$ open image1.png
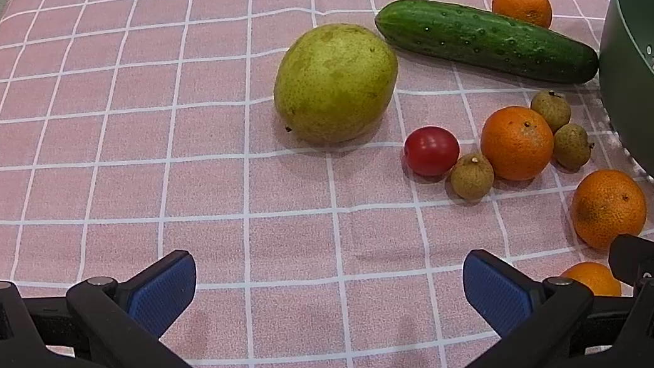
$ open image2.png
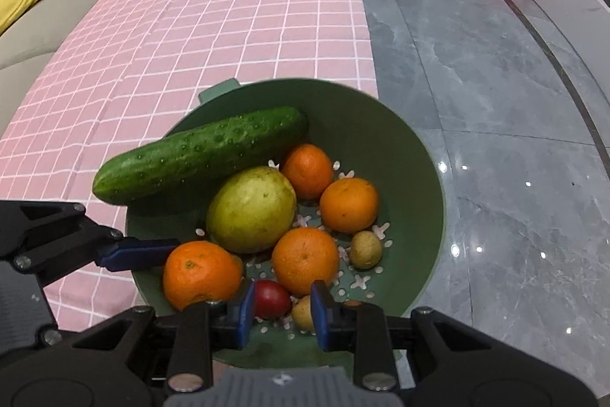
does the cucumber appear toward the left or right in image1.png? right
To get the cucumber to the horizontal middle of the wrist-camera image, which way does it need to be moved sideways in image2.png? right
